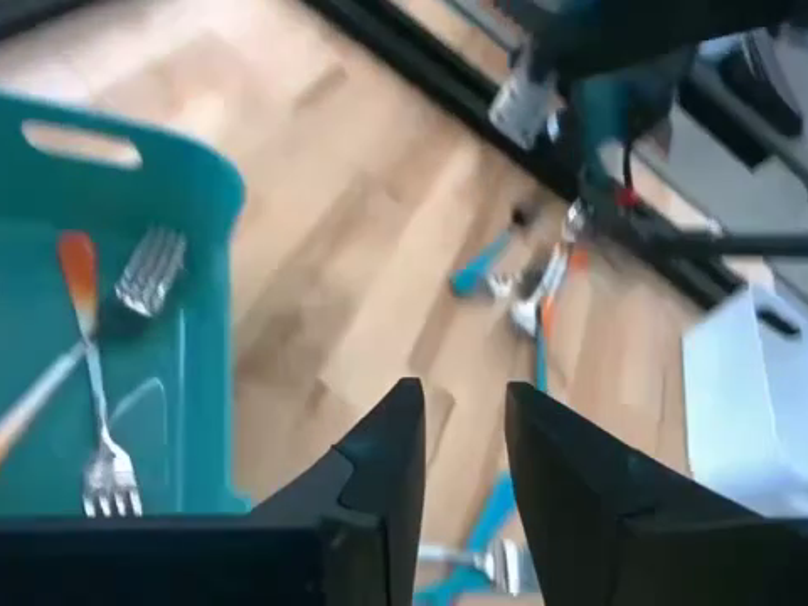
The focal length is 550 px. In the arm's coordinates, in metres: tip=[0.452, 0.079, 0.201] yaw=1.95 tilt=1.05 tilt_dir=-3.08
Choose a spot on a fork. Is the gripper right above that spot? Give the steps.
Fork: pixel (111, 489)
Spot straight below the gripper: (236, 569)
Error right in the picture ~ -0.061 m
Error up in the picture ~ 0.028 m
Picture right, in the arm's axes = (cos(yaw), sin(yaw)) = (cos(1.95), sin(1.95)) = (-0.370, 0.929)
Picture up, in the arm's axes = (-sin(yaw), cos(yaw)) = (-0.929, -0.370)
Move = error right * picture right + error up * picture up = -0.061 * (-0.370, 0.929) + 0.028 * (-0.929, -0.370) = (-0.003, -0.067) m
New position = tip + move = (0.452, 0.079) + (-0.003, -0.067) = (0.449, 0.012) m
Length of the move = sqrt((-0.003)**2 + (-0.067)**2) = 0.067 m
Lined up (within 0.02 m)? 0.067 >= 0.02, so no
